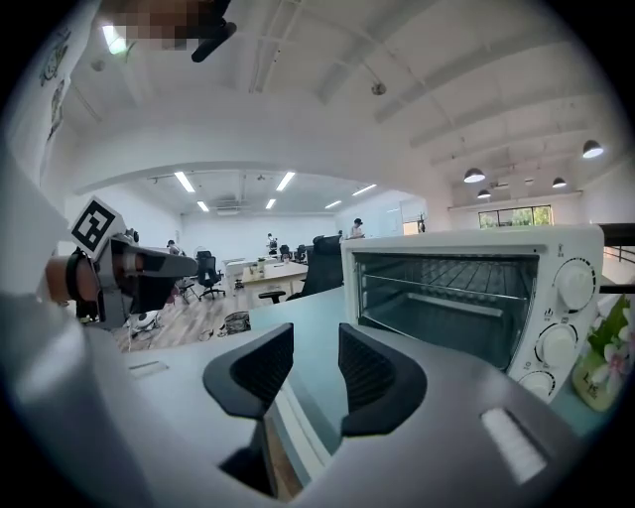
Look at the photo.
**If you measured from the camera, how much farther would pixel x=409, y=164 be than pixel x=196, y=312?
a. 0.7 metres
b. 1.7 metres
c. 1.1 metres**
c

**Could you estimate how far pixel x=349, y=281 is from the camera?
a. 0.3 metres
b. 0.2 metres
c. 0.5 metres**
a

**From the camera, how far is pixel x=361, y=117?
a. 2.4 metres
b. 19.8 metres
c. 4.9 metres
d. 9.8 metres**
a

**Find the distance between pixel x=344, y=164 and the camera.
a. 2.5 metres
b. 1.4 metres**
a

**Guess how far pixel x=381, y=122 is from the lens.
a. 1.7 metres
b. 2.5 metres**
b

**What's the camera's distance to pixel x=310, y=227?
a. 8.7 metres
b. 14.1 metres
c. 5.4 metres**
c

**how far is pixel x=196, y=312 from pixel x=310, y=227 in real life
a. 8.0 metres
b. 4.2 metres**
b

